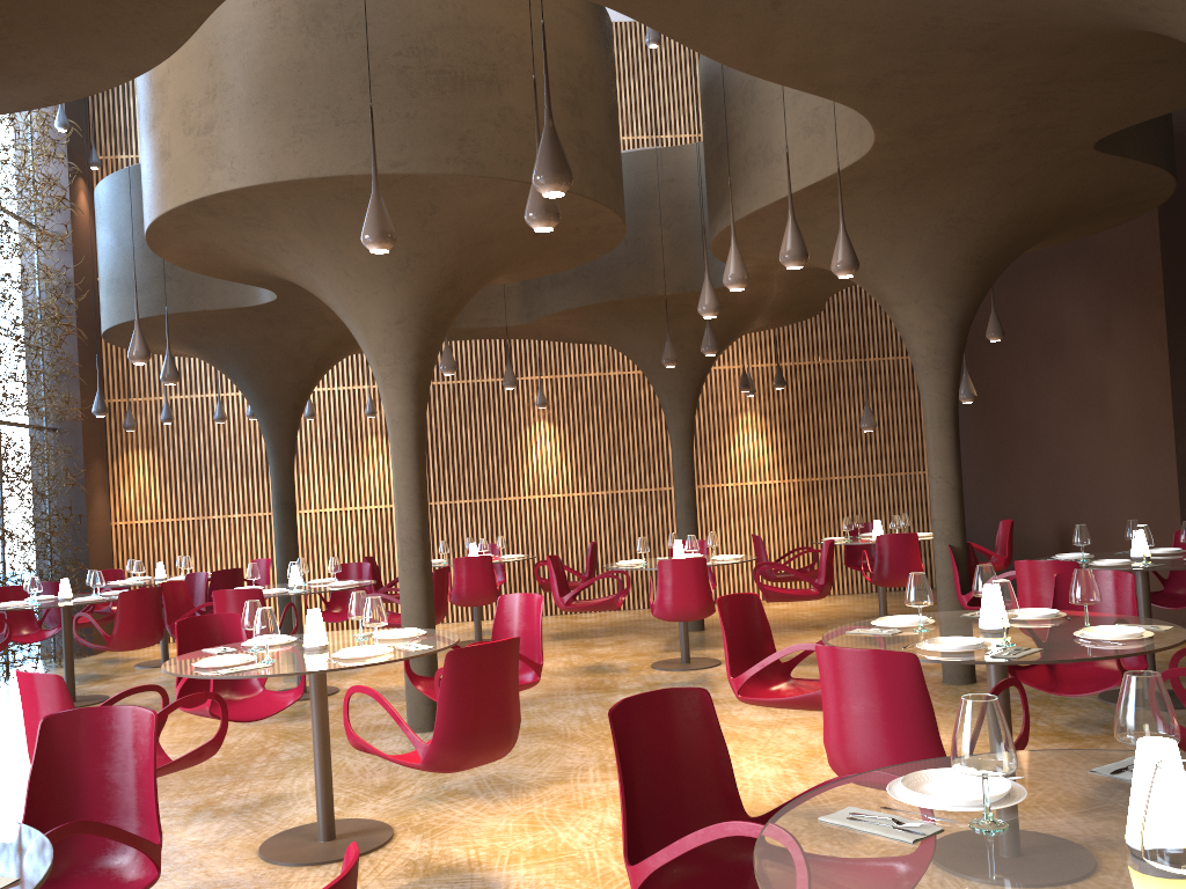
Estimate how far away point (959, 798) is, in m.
2.56
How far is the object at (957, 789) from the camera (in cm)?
256.4
